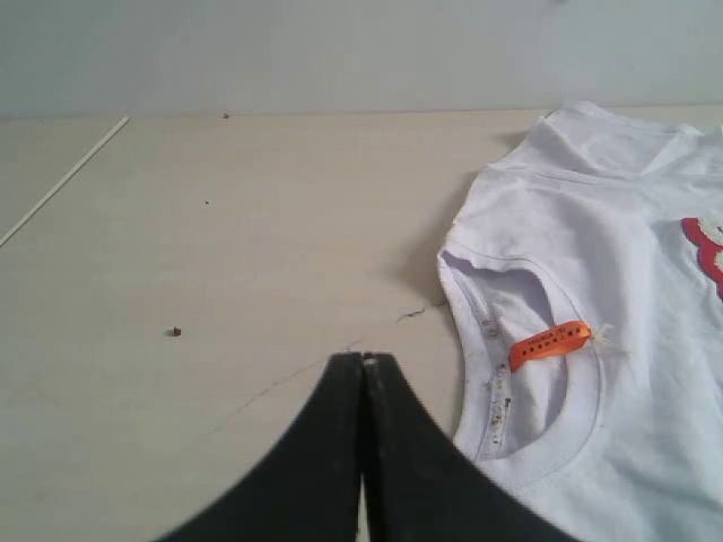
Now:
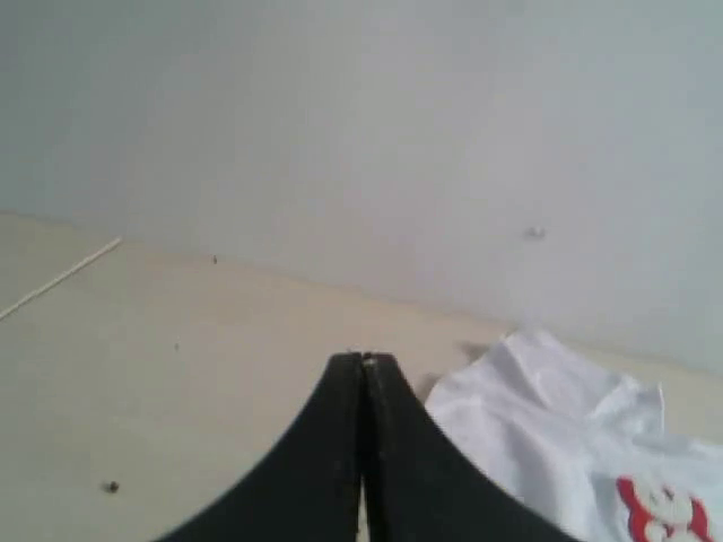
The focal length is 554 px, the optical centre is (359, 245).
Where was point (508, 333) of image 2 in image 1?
[549, 113]
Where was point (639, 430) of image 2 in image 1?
[702, 172]
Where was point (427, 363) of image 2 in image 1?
[461, 162]
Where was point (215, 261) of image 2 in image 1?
[226, 117]
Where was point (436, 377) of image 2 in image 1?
[474, 173]
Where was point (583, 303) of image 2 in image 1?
[625, 57]
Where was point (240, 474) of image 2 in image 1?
[293, 297]
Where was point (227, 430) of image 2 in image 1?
[273, 263]
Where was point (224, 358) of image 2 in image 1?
[255, 203]
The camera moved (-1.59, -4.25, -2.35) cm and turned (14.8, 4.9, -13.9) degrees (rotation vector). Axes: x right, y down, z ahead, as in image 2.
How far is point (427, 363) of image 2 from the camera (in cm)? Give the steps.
Same point in image 1: (461, 162)
Lens distortion: small
With the camera's turn undone = (461, 162) rotated by (-14.8, -4.9, 13.9) degrees = (412, 326)
Parallax in y = 326 - 363 = -37 px
Pixels from centre = 326 - 245 = 81 px
Depth = (focal length * move down - pixels from centre * move ahead) / parallax = (554 * (-4.25) - 81 * (-2.35)) / (-37) = (-2354.5 - (-190.35)) / (-37) = -2164.15 / (-37) = 58.5 cm
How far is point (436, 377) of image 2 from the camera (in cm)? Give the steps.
Same point in image 1: (474, 173)
Lens distortion: small
With the camera's turn undone = (474, 173) rotated by (-14.8, -4.9, 13.9) degrees = (422, 339)
Parallax in y = 339 - 377 = -38 px
Pixels from centre = 339 - 245 = 94 px
Depth = (focal length * move down - pixels from centre * move ahead) / parallax = (554 * (-4.25) - 94 * (-2.35)) / (-38) = (-2354.5 - (-220.9)) / (-38) = -2133.6 / (-38) = 56.1 cm
